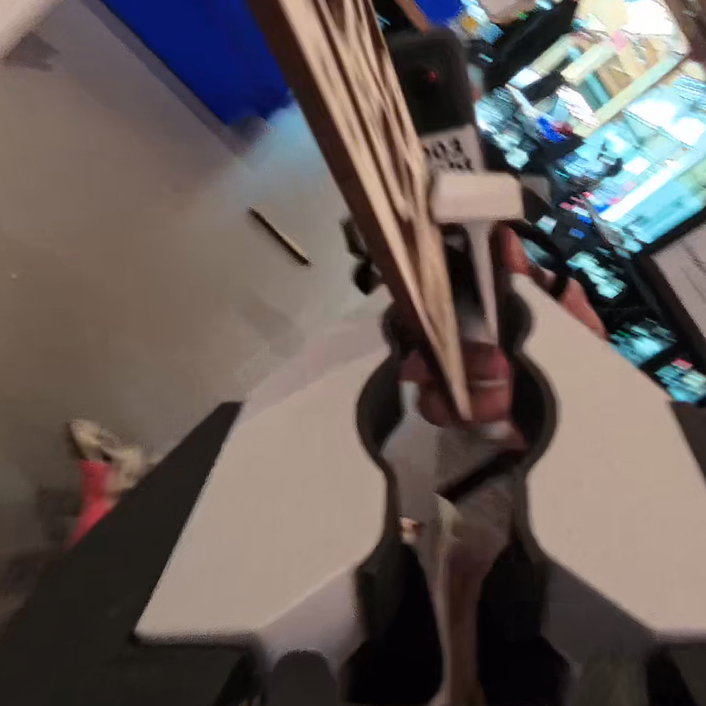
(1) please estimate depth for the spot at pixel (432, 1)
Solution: ~161.8 cm
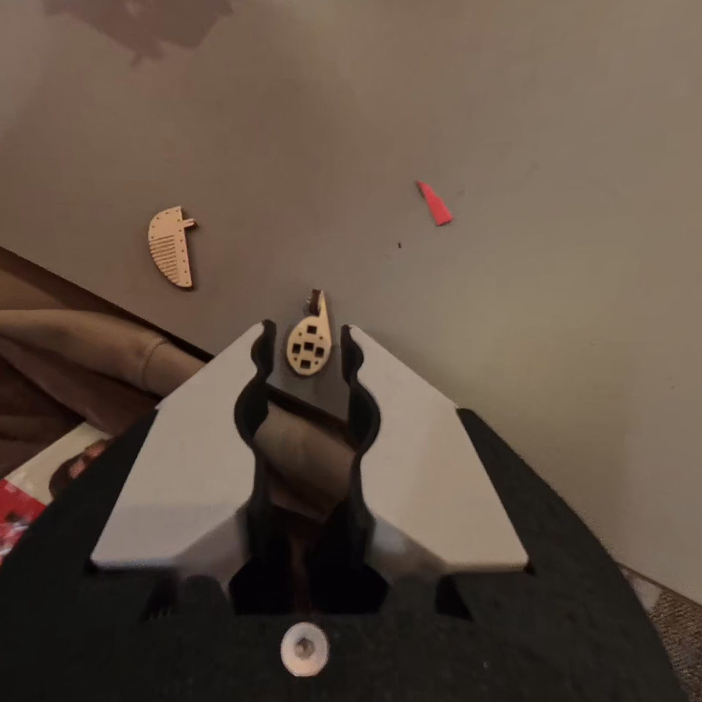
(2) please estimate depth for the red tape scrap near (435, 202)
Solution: ~17.9 cm
